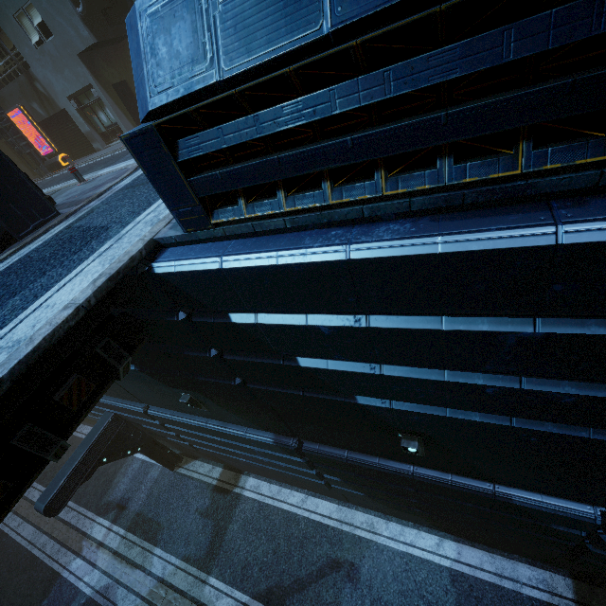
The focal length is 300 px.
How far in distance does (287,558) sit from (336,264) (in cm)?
1282

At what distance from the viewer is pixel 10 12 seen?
1467 centimetres

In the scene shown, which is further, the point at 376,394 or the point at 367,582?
the point at 367,582

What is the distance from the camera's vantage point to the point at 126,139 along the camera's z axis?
3.10 m

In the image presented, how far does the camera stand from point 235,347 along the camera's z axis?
4.74 metres

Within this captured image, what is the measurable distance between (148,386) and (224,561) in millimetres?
8237

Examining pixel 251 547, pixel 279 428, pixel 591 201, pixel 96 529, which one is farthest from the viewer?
pixel 96 529

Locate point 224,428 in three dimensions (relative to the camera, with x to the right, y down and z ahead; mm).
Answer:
(-2300, 3694, 8922)

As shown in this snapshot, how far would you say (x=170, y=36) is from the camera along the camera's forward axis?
2.64 metres

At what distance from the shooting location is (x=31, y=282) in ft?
14.8

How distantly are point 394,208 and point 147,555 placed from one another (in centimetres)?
1699

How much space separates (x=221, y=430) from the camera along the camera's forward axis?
899cm

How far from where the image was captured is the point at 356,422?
588 centimetres

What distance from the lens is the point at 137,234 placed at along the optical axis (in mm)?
4508

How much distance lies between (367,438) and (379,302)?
14.3 ft

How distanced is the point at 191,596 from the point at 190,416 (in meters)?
7.51

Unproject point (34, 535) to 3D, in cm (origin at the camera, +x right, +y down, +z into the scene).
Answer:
(-1348, 1167, 1521)

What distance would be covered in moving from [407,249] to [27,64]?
85.6ft

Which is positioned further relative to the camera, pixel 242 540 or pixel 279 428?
pixel 242 540

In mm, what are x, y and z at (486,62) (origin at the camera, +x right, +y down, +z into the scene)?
(1131, -1481, 1870)

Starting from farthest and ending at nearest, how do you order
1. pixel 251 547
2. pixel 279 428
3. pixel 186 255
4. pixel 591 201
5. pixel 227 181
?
1. pixel 251 547
2. pixel 279 428
3. pixel 186 255
4. pixel 227 181
5. pixel 591 201

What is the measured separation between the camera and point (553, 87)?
185 centimetres
